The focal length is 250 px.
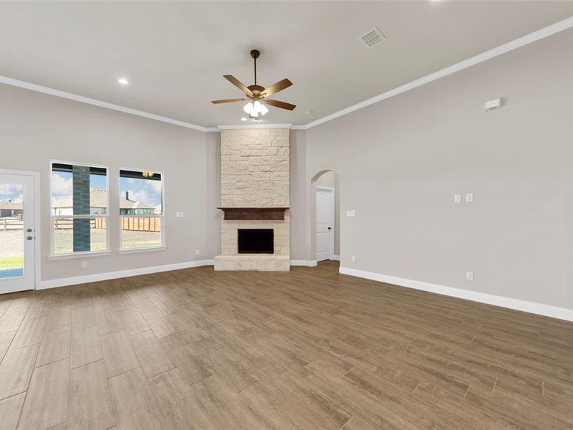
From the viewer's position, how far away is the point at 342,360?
217 cm

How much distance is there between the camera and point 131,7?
265 cm

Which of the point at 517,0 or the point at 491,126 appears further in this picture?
the point at 491,126

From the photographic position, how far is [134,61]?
3569 millimetres

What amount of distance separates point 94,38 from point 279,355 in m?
4.30

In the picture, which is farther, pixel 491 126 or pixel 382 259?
pixel 382 259

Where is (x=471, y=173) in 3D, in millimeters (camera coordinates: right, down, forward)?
(2716, -615, 3656)

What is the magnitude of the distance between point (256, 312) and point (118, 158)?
14.2 feet

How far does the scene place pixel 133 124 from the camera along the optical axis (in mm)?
5245

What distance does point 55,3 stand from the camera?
8.53ft

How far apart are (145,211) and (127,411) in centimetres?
466

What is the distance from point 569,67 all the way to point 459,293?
10.2ft

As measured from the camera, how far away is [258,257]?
5.79m

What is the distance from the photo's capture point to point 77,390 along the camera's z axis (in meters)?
1.80

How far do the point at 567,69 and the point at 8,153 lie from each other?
7.98m

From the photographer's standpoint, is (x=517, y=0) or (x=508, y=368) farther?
(x=517, y=0)

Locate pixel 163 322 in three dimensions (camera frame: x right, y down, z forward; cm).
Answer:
(-145, 127, 291)

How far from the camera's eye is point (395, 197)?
456 cm

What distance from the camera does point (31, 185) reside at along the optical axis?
4212 millimetres

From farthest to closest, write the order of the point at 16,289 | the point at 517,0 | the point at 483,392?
the point at 16,289 > the point at 517,0 > the point at 483,392

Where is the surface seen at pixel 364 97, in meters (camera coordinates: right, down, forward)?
(1.50, -2.26, 4.80)

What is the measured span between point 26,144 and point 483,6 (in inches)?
266

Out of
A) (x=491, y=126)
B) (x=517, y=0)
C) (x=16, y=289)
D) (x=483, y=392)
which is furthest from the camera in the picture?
(x=16, y=289)
